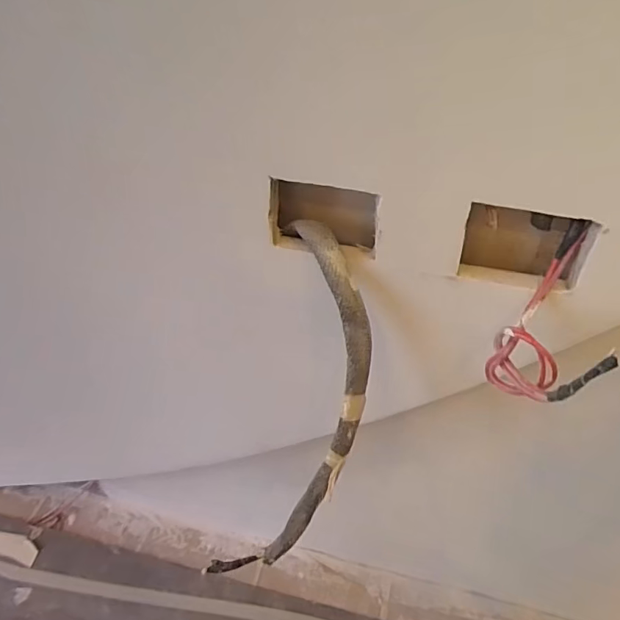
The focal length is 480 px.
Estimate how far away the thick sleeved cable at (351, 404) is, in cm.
36.1
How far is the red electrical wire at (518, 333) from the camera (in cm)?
30.6
